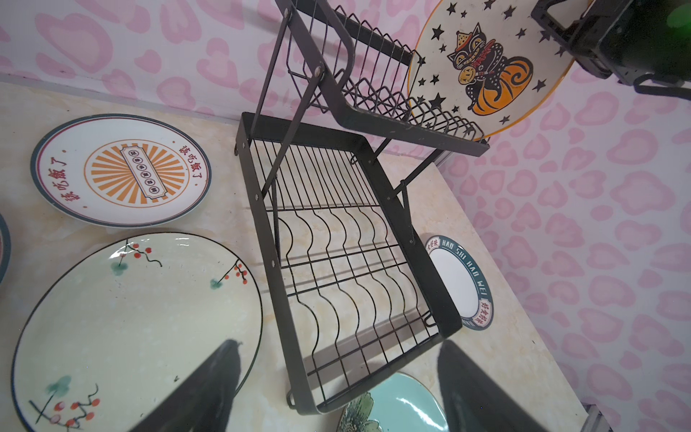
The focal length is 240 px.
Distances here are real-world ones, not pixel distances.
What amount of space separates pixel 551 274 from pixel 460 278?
11.80 inches

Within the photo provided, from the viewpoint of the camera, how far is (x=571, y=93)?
604 mm

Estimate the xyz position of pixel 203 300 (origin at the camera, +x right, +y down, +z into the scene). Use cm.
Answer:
(-15.9, 9.4, 29.0)

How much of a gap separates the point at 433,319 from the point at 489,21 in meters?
0.44

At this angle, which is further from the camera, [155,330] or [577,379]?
[577,379]

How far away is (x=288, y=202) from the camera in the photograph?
42.9cm

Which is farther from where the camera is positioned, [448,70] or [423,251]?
[423,251]

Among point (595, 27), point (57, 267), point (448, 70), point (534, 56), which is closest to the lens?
point (595, 27)

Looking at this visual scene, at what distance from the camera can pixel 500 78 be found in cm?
31.6

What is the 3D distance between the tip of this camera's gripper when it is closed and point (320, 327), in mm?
271

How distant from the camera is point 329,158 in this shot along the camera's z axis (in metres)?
0.54

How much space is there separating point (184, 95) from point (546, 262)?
3.047 feet

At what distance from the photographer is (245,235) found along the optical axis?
364mm

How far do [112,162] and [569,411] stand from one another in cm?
94.1

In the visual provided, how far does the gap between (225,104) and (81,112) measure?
20.8 centimetres

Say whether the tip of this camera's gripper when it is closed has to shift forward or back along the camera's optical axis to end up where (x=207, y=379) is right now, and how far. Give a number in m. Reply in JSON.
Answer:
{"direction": "back", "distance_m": 0.021}

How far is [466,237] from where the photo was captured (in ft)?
2.25

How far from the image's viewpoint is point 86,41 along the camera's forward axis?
1.108ft

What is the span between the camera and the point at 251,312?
0.30 m

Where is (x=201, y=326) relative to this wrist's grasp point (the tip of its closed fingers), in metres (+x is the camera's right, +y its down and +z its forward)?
(-0.153, 0.067, 0.182)

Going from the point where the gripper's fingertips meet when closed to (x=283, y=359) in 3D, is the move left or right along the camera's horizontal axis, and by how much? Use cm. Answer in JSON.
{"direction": "left", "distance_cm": 6.5}

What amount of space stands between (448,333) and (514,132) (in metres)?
0.61

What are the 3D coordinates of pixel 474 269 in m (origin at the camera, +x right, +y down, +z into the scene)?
(0.337, 0.123, 0.588)

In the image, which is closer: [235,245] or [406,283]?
[235,245]

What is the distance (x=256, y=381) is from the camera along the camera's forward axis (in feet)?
0.92

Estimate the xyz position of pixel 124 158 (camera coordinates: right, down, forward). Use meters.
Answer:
(-0.290, -0.074, 0.331)

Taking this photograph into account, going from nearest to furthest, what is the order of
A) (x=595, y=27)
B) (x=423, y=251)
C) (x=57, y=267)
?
1. (x=595, y=27)
2. (x=57, y=267)
3. (x=423, y=251)
